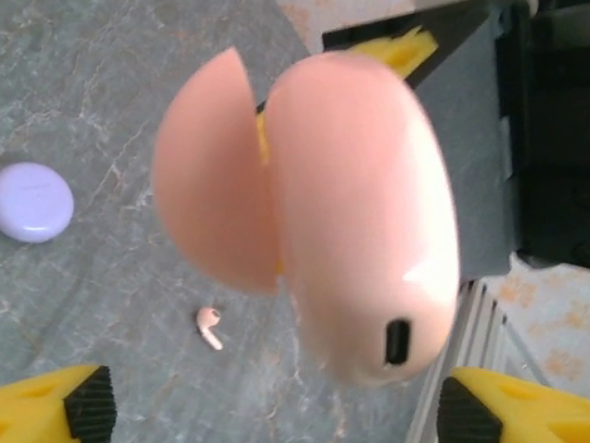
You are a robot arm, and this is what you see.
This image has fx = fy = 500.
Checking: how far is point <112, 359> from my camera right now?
Around 0.305 meters.
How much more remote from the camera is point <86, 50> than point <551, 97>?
My estimate is 0.253 meters.
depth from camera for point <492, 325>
It's about 0.725 meters away.
